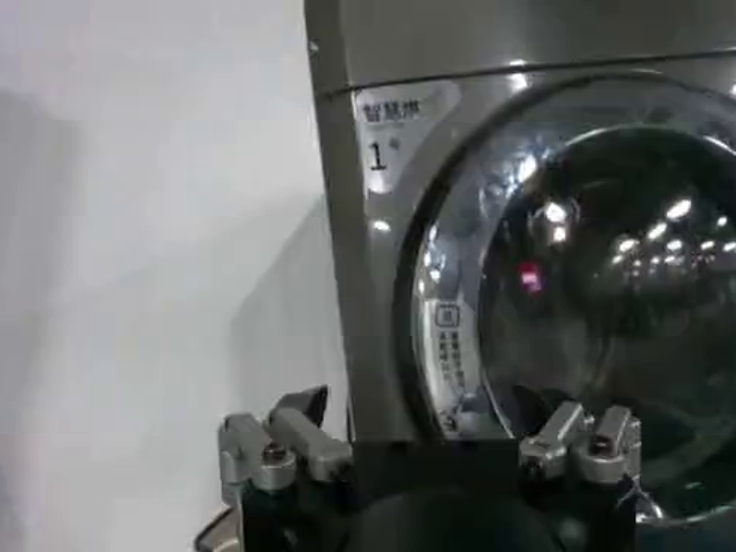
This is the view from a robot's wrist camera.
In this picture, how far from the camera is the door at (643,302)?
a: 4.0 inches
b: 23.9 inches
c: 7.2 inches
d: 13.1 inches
b
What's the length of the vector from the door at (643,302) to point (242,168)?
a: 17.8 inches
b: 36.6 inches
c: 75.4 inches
b
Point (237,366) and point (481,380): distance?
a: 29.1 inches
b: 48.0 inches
a
